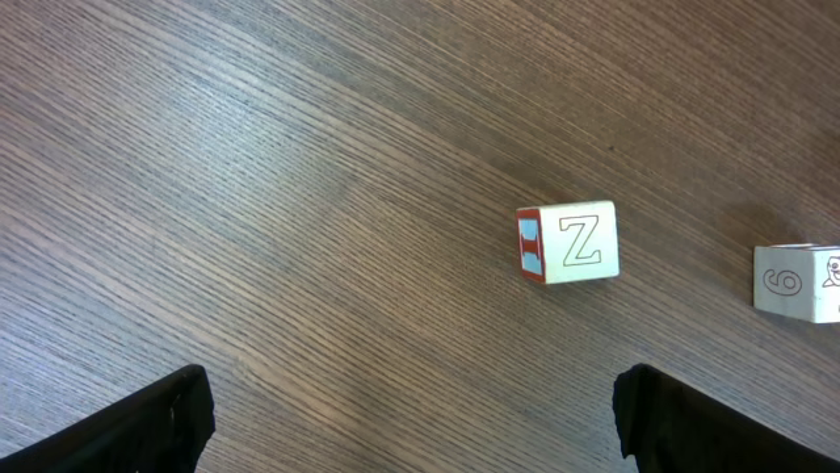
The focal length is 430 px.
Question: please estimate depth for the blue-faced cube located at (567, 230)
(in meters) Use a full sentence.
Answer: The depth of the blue-faced cube located at (567, 230) is 0.163 m.

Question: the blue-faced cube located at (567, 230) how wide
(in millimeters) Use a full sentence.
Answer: The width across the blue-faced cube located at (567, 230) works out to 38 mm.

